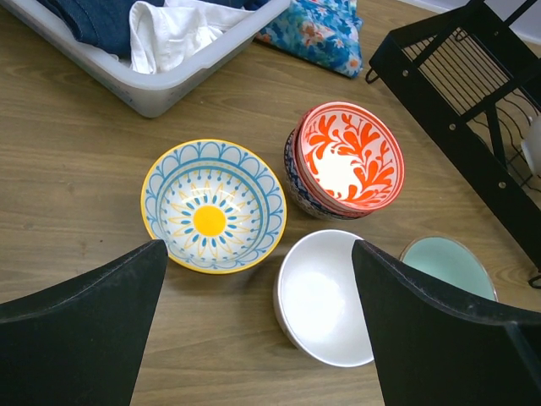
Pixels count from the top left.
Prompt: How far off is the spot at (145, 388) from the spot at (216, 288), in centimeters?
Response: I'd say 9.9 centimeters.

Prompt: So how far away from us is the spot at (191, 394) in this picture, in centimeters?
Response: Estimated at 27.8 centimeters.

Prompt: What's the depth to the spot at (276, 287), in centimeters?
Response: Around 27.3 centimeters.

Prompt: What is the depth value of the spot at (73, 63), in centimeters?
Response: Looks like 36.2 centimeters.

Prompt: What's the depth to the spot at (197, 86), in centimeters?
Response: Looks like 40.0 centimeters.

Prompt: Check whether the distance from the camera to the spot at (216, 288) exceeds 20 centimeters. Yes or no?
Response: yes

